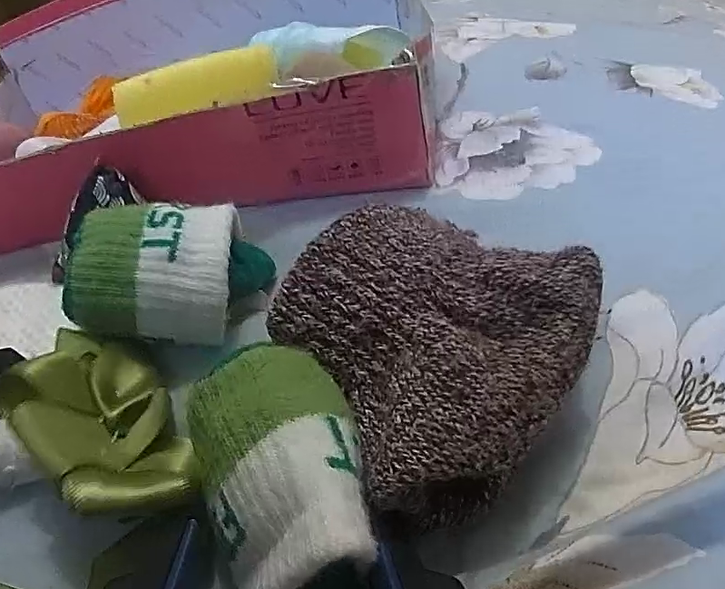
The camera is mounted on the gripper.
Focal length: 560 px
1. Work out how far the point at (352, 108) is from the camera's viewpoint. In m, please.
0.195 m
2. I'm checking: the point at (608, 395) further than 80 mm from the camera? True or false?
true
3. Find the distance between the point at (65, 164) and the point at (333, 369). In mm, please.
160 mm
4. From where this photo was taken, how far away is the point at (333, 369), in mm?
118 mm
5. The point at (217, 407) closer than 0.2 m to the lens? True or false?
true
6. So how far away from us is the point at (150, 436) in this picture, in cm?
13.4 cm
